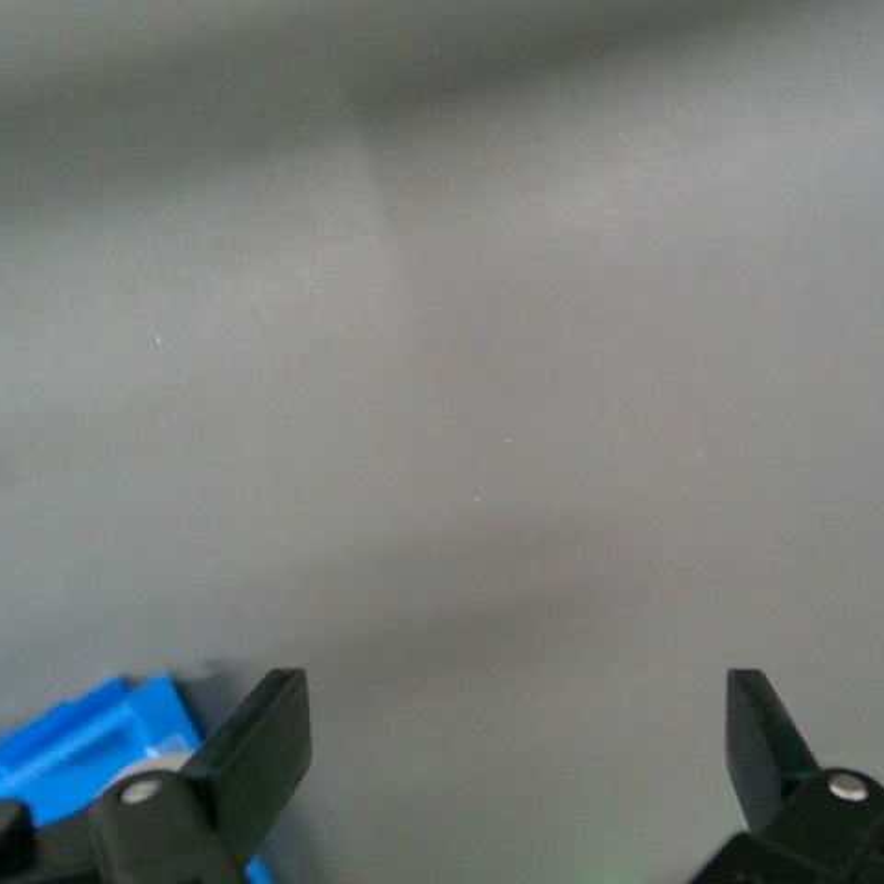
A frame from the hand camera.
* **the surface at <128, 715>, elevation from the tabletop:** 86 mm.
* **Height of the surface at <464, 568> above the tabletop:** 0 mm.
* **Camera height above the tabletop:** 582 mm.
